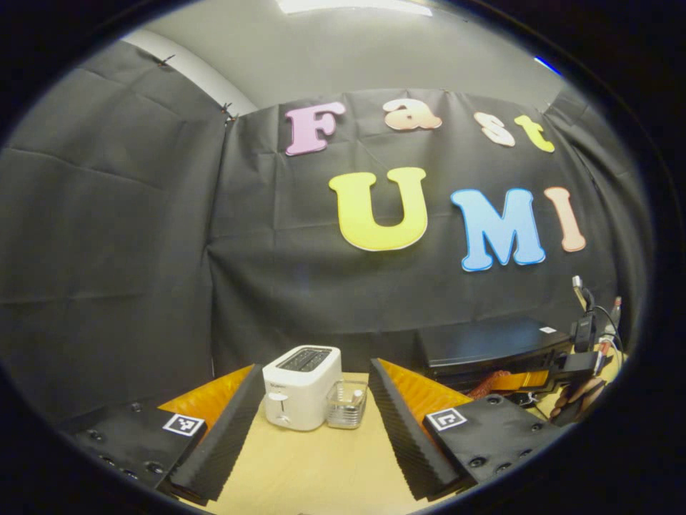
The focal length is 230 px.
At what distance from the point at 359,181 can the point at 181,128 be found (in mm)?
853

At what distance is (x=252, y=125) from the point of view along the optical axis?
0.984 meters

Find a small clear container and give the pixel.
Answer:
(347, 403)

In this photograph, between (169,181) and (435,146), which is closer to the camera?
(169,181)

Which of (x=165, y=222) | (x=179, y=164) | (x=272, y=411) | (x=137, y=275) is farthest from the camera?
(x=179, y=164)

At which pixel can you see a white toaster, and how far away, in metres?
(301, 386), 0.353 metres

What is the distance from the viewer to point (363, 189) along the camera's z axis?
80.3 cm

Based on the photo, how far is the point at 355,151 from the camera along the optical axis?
2.818 ft

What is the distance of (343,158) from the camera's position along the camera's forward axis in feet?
2.816

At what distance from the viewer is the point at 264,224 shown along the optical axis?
2.672ft

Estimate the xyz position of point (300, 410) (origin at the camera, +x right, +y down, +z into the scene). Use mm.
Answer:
(-70, 345, 351)

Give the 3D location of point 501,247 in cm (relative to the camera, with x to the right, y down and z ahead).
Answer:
(57.7, -4.1, 68.1)

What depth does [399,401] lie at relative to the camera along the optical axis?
0.285ft

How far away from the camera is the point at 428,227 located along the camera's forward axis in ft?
2.434

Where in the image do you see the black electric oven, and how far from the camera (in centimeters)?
(491, 347), 35.9 centimeters

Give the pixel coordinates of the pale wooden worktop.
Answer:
[316, 473]

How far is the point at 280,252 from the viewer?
792 mm

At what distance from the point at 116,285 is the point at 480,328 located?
100.3 centimetres

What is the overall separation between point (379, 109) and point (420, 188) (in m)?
0.555

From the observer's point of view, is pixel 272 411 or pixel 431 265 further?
pixel 431 265

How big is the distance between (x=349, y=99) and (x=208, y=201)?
0.934 metres
